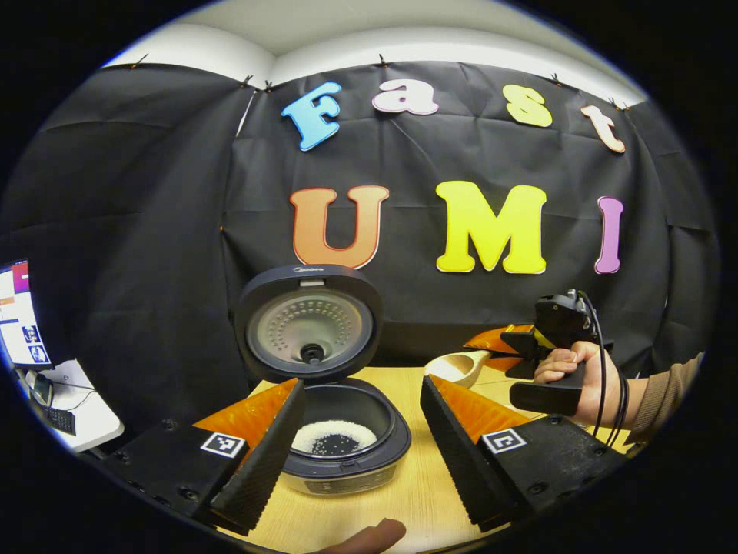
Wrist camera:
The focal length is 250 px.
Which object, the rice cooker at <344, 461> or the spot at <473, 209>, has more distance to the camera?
The spot at <473, 209>.
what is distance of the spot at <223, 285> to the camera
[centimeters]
About 74.2 cm.
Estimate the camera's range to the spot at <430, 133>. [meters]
About 0.591 m.
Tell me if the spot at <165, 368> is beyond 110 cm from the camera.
Nope.
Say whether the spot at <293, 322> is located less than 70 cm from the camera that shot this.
Yep.
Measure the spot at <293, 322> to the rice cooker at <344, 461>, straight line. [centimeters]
About 21.9 cm.
